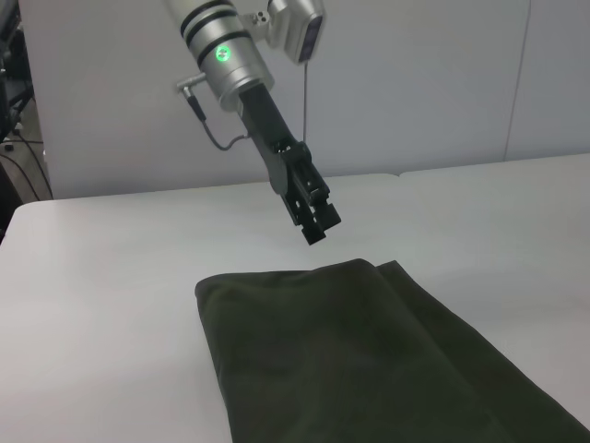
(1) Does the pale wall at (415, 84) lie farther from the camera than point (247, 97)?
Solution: yep
